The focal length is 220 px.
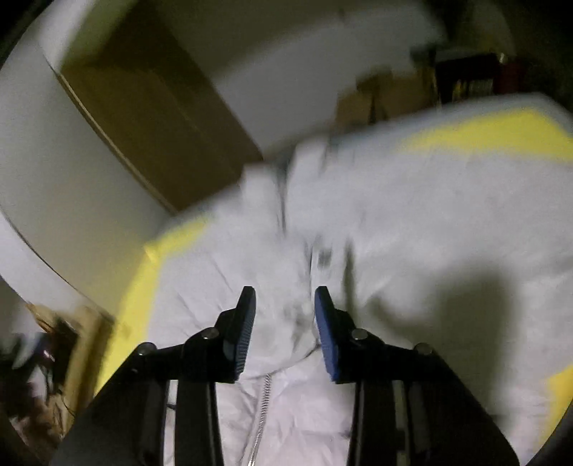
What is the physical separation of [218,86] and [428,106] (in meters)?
1.715

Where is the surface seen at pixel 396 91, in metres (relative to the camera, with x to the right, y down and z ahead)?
(0.655, -0.857, 0.987)

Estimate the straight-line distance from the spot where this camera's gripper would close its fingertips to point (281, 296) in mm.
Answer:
105

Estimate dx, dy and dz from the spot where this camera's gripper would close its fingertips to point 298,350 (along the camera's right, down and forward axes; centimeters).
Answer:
(1.0, 5.8, 4.2)

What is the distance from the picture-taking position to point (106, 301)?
603 mm

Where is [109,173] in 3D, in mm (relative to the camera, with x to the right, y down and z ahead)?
(-785, -287, 743)

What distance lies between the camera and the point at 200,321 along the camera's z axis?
0.285 meters

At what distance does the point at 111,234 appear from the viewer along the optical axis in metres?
0.704

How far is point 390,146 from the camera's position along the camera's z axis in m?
0.351

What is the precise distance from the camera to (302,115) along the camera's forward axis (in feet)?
5.790

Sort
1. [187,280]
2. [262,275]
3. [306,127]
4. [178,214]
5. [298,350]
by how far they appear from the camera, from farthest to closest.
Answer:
1. [306,127]
2. [178,214]
3. [187,280]
4. [262,275]
5. [298,350]

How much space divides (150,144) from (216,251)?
1.013m

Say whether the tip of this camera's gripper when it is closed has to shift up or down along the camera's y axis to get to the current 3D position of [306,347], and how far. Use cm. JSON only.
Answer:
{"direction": "down", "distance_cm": 5.5}

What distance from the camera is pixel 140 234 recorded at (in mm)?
830

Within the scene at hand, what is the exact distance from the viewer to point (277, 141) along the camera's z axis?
1982 millimetres

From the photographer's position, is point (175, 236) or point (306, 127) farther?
point (306, 127)

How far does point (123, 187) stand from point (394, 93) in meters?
1.511

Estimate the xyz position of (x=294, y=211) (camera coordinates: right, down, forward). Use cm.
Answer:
(1.3, -3.8, 32.0)

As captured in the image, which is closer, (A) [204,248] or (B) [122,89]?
(A) [204,248]

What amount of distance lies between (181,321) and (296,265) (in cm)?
21.5

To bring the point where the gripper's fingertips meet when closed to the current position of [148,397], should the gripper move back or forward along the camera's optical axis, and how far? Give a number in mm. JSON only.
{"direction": "back", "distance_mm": 80}

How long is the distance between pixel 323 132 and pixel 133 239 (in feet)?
5.617

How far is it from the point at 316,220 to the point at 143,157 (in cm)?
108.3

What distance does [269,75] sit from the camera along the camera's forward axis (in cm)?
151.6

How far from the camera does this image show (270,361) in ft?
0.577

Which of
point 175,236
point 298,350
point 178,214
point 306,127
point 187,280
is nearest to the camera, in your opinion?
point 298,350

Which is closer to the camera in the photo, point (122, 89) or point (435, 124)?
point (435, 124)
